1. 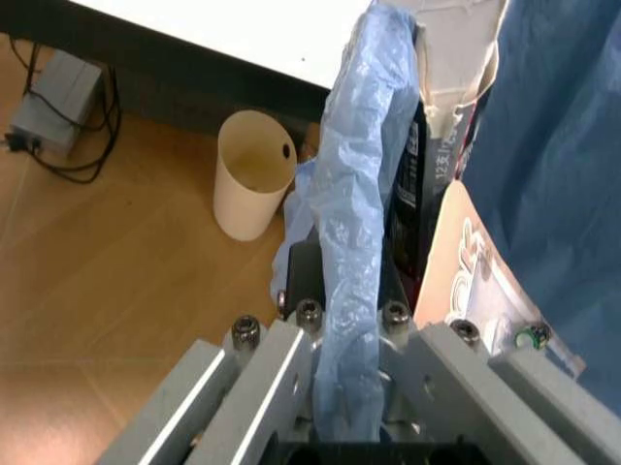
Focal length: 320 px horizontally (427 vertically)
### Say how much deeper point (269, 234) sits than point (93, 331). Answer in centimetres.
The distance from the camera to point (269, 234) minus the distance to point (93, 331) comes out to 29.4 cm.

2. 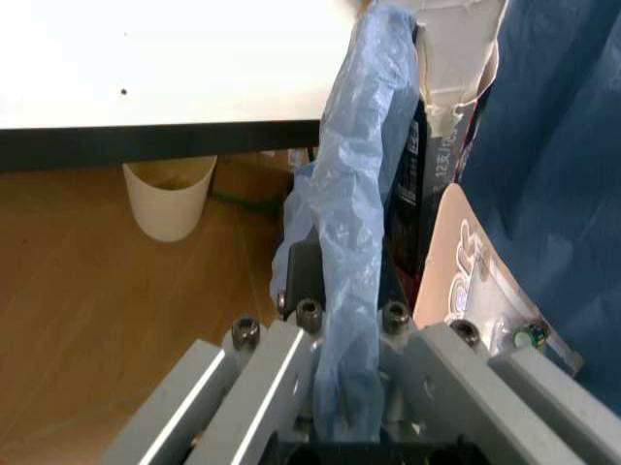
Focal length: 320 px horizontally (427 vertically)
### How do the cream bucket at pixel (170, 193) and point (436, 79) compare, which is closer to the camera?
Between the cream bucket at pixel (170, 193) and point (436, 79), the one that comes first in depth is point (436, 79).

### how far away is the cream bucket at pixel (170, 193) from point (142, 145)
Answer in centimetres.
The distance from point (142, 145) to the cream bucket at pixel (170, 193) is 59.5 cm.

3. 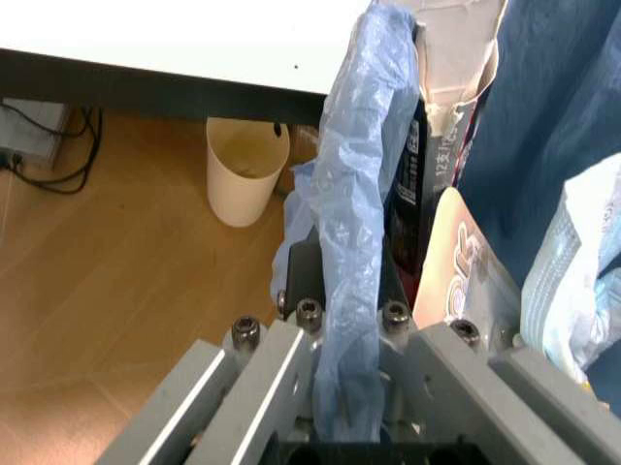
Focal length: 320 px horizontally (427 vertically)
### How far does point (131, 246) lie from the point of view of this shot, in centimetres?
Along the camera's viewing axis, point (131, 246) is 86.3 cm out.

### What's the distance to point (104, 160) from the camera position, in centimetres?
Looking through the camera, point (104, 160) is about 91.8 cm away.

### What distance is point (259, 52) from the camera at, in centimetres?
The estimated depth of point (259, 52) from the camera is 20.8 cm.

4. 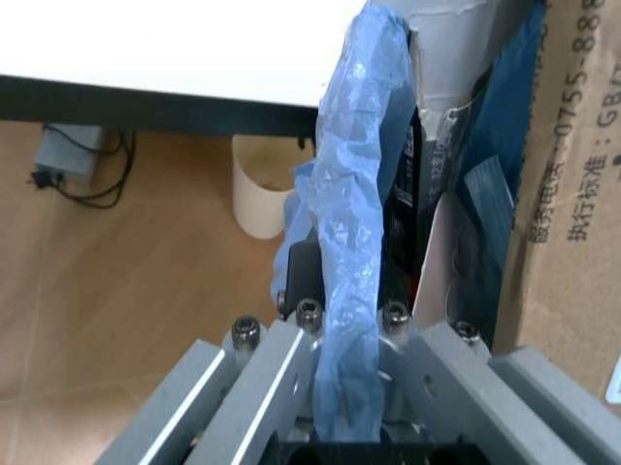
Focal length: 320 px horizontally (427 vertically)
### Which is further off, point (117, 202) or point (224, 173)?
Of point (117, 202) and point (224, 173), the one with the larger depth is point (224, 173).

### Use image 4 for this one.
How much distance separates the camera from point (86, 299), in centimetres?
From the lens, point (86, 299) is about 80.7 cm away.

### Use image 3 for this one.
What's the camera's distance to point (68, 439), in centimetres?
From where the picture was taken, point (68, 439) is about 68.2 cm away.

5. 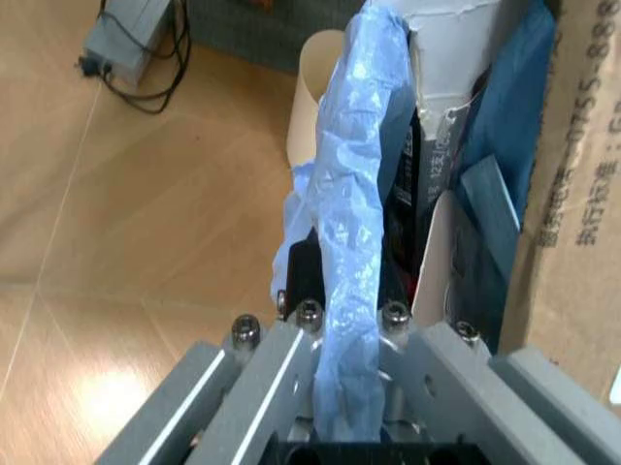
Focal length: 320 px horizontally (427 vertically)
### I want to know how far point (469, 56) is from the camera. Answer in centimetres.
The scene depth at point (469, 56) is 16.2 cm.

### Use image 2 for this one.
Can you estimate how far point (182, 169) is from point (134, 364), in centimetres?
The segment joining point (134, 364) and point (182, 169) has a length of 41.0 cm.

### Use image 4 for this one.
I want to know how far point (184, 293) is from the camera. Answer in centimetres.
The camera is separated from point (184, 293) by 88.4 cm.

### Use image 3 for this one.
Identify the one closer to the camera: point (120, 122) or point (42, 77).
Looking at point (120, 122) and point (42, 77), the camera sits closer to point (42, 77).

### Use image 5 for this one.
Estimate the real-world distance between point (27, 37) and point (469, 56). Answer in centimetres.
Measured in 3D, the distance from point (27, 37) to point (469, 56) is 105.4 cm.

